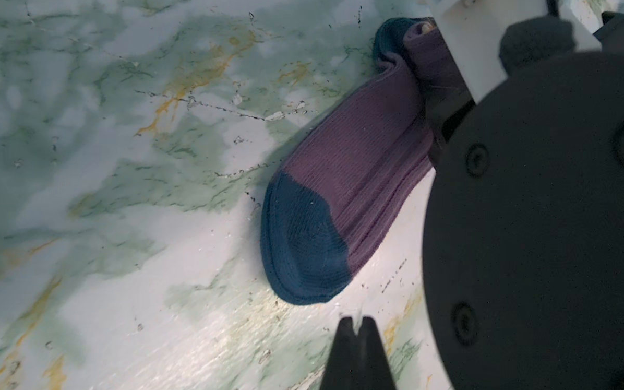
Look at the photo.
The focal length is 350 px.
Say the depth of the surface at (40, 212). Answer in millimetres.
about 156 millimetres
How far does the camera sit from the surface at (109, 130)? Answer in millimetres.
about 163 millimetres
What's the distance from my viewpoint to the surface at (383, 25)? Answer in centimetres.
about 22.3 centimetres
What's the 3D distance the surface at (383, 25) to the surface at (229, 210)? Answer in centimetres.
about 15.0 centimetres
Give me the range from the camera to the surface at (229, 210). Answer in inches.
about 7.4 inches
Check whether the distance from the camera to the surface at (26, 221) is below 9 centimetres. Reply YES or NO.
NO
